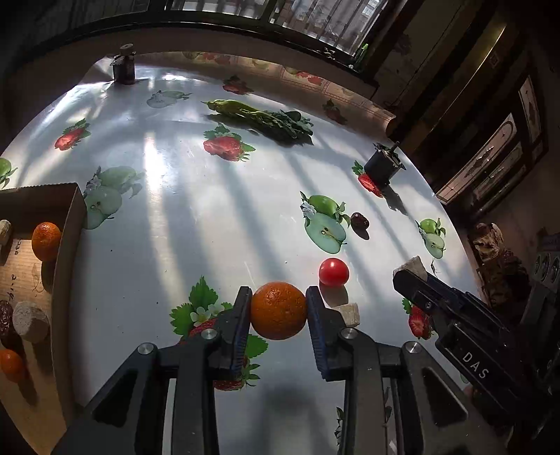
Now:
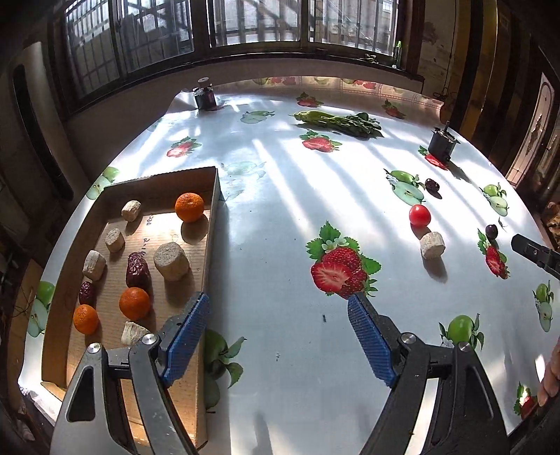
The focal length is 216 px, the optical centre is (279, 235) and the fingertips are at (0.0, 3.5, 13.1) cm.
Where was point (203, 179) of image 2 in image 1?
[65, 199]
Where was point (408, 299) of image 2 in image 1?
[298, 389]
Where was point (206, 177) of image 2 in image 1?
[67, 199]
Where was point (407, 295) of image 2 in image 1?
[298, 384]
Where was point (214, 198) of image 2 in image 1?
[63, 238]
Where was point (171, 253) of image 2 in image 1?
[25, 319]
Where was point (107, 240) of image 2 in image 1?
out of view
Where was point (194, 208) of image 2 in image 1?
[48, 247]
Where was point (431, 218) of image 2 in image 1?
[349, 276]
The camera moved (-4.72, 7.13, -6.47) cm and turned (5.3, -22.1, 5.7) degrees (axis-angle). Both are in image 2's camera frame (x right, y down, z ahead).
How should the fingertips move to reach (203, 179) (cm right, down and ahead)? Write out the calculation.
Match in image 1: (65, 199)
Lens distortion: large, but it has little effect on this depth
Corrected for the turn = (65, 199) rotated by (-5.3, 22.1, -5.7) degrees = (189, 238)
Parallax in y = 238 − 179 = 59 px
Pixels from centre = 238 − 235 = 3 px
Depth = (focal length × move down − pixels from centre × move ahead) ÷ parallax = (216 × 7.13 − 3 × (-6.47)) ÷ 59 = (1540.08 − (-19.41)) ÷ 59 = 1559.49 ÷ 59 = 26.4 cm
Right of the camera ≈ -10.0 cm
Down from the camera ≈ -7.5 cm
From the fingertips = (right, down, depth) − fingertips = (-10.0, -7.5, 26.4) − (0.0, 3.5, 13.1) = (-10.0, -11.0, 13.3) cm
Would the fingertips close on that exact spot? no
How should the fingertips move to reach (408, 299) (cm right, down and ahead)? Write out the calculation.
Match in image 1: (298, 389)
Lens distortion: too large to triangulate
Depth by eye ≈ 18.3 cm
Right of the camera ≈ 13.1 cm
Down from the camera ≈ 6.4 cm
From the fingertips = (right, down, depth) − fingertips = (13.1, 6.4, 18.3) − (0.0, 3.5, 13.1) = (13.1, 2.9, 5.2) cm
Would the fingertips close on that exact spot? no
